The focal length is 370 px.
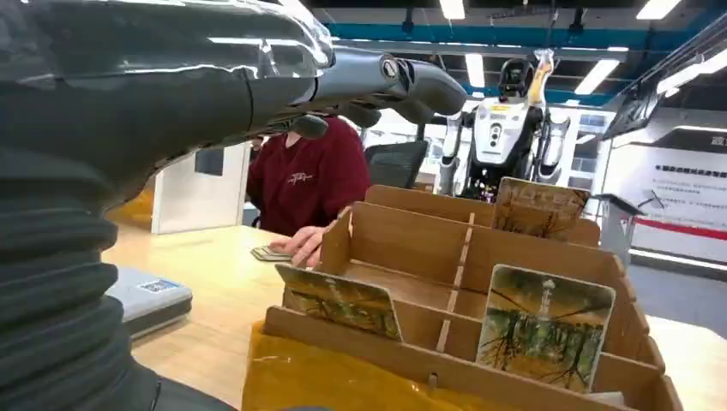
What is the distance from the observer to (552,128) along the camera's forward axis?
1.518m

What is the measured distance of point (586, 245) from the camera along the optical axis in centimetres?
26.2

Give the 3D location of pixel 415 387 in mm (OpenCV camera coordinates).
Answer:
(22, 86, 175)

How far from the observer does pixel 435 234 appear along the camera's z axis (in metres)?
0.284

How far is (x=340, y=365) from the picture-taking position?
0.601 ft

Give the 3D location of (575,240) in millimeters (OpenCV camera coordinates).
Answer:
(148, 24, 263)

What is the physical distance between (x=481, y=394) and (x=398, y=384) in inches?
1.52

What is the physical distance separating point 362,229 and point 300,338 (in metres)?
0.125

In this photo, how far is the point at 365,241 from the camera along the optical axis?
0.305 meters

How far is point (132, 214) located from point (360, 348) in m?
0.551

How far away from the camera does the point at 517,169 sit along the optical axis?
1563mm

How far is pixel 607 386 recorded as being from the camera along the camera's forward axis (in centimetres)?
17.5

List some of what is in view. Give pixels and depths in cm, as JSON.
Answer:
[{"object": "box", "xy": [445, 248], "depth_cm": 28.3}]

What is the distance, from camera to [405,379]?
0.178 meters
